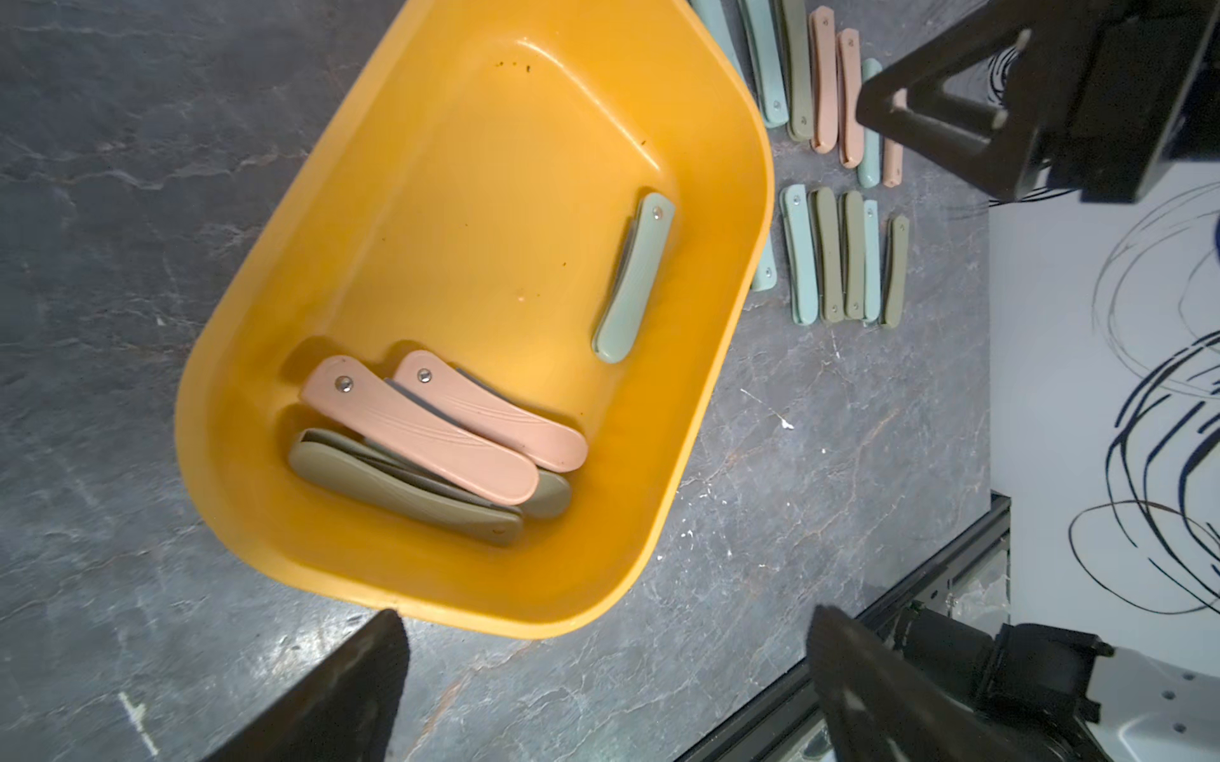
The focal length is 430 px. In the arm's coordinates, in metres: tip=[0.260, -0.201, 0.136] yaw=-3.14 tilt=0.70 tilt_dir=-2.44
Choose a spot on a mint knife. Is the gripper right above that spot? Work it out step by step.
Mint knife: pixel (633, 277)
Where the gripper would land: (470, 501)
Error right in the picture ≈ 0.093 m
Error up in the picture ≈ 0.102 m
Picture right, in the arm's axes = (cos(yaw), sin(yaw)) = (cos(-3.14), sin(-3.14)) = (-1.000, -0.002)
Picture up, in the arm's axes = (-sin(yaw), cos(yaw)) = (0.002, -1.000)
Move = error right * picture right + error up * picture up = 0.093 * (-1.000, -0.002) + 0.102 * (0.002, -1.000) = (-0.093, -0.102) m
Target = tip + move = (0.260, -0.201) + (-0.093, -0.102) = (0.167, -0.303) m
Length of the move = sqrt((-0.093)^2 + (-0.102)^2) = 0.138 m
Lined up (within 0.02 m)? 0.138 >= 0.02, so no
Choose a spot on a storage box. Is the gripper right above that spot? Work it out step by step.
Storage box: pixel (494, 197)
Where the gripper would land: (470, 501)
Error right in the picture ≈ 0.017 m
Error up in the picture ≈ 0.131 m
Picture right, in the arm's axes = (cos(yaw), sin(yaw)) = (cos(-3.14), sin(-3.14)) = (-1.000, -0.002)
Picture up, in the arm's axes = (-sin(yaw), cos(yaw)) = (0.002, -1.000)
Move = error right * picture right + error up * picture up = 0.017 * (-1.000, -0.002) + 0.131 * (0.002, -1.000) = (-0.017, -0.131) m
Target = tip + move = (0.260, -0.201) + (-0.017, -0.131) = (0.243, -0.332) m
Length of the move = sqrt((-0.017)^2 + (-0.131)^2) = 0.132 m
Lined up (within 0.02 m)? 0.132 >= 0.02, so no
